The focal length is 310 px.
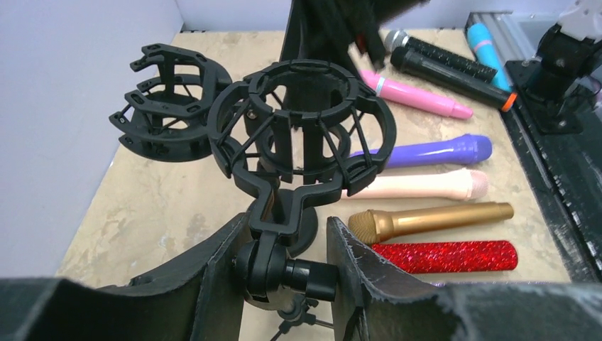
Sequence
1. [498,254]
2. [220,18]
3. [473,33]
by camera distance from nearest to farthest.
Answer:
[498,254] → [473,33] → [220,18]

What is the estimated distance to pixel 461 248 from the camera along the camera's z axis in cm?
39.1

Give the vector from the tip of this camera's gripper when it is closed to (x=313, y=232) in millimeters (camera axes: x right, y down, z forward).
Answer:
(19, 63, 291)

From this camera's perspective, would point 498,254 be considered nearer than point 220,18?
Yes

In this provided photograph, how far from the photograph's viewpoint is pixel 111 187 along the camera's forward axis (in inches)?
19.97

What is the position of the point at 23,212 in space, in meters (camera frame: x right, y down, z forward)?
(-0.361, 0.052, 0.389)

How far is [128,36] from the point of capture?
1.929ft

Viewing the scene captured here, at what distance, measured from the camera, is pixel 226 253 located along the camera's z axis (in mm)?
97

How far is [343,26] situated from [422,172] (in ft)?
1.192

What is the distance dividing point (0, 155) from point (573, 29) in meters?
0.800

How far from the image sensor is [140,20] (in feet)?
2.049

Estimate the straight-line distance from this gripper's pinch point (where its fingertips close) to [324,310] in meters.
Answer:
0.284

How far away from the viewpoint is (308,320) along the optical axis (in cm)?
37.3

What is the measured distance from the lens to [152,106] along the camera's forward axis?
21.2 cm

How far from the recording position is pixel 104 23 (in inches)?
20.59

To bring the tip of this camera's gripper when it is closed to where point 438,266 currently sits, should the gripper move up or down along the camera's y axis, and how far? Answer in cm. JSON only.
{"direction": "down", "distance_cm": 9.4}

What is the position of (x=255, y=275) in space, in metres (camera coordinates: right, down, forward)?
(-0.017, 0.035, 0.103)

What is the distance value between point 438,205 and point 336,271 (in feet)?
1.333

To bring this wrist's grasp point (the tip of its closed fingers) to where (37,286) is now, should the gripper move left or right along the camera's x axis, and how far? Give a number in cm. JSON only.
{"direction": "left", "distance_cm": 2.2}

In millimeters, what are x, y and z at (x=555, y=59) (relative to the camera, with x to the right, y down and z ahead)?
(412, -185, 498)

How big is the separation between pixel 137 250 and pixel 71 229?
0.113 m

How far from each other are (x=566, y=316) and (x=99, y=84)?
2.078 ft

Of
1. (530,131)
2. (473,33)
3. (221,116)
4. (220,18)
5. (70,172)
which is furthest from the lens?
(220,18)

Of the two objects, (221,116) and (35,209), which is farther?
(35,209)

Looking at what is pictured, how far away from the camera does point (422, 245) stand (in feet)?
1.299

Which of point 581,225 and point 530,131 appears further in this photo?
point 530,131

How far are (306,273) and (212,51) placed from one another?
71.7 centimetres
